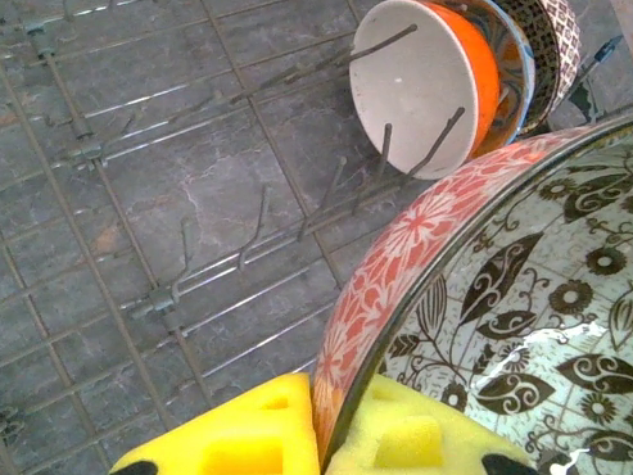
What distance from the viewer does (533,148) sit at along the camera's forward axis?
0.264 ft

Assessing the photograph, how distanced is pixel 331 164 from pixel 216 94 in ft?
0.335

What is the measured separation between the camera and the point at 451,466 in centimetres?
6.3

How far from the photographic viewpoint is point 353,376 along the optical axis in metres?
0.070

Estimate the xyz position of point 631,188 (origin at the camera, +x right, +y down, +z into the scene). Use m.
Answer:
(0.070, -0.011, 0.110)

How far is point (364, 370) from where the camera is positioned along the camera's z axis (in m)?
0.069

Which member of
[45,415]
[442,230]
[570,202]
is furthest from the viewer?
[45,415]

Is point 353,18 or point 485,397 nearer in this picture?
point 485,397

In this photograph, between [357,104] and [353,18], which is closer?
[357,104]

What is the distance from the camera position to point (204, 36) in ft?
1.234

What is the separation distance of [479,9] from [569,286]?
0.237 metres

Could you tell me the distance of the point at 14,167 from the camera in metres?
0.321

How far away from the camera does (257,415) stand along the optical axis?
76 millimetres

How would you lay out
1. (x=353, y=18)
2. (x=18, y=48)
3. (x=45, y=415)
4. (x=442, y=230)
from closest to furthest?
(x=442, y=230)
(x=45, y=415)
(x=18, y=48)
(x=353, y=18)

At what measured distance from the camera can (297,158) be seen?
0.386 metres

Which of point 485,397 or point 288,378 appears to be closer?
point 288,378

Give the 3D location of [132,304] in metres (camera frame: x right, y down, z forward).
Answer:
(-0.119, 0.044, 0.332)

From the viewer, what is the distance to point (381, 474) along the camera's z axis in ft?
0.200

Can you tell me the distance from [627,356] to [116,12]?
1.223 feet

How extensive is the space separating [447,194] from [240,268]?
0.284 metres

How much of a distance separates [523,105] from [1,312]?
13.61 inches

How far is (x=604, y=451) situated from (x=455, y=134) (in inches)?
8.18

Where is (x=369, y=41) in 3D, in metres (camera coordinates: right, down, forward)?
(0.036, -0.134, 0.337)
